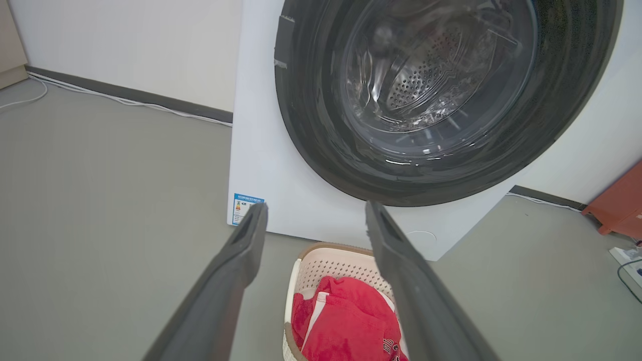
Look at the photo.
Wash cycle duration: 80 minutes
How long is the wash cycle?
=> 80 minutes
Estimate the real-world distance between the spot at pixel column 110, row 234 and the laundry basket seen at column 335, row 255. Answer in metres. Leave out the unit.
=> 0.51
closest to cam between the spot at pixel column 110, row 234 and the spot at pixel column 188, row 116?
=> spot at pixel column 110, row 234
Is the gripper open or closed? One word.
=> Open
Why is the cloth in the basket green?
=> It's red, not green.
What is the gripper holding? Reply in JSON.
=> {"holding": null}
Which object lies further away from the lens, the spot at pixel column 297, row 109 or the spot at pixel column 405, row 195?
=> spot at pixel column 405, row 195
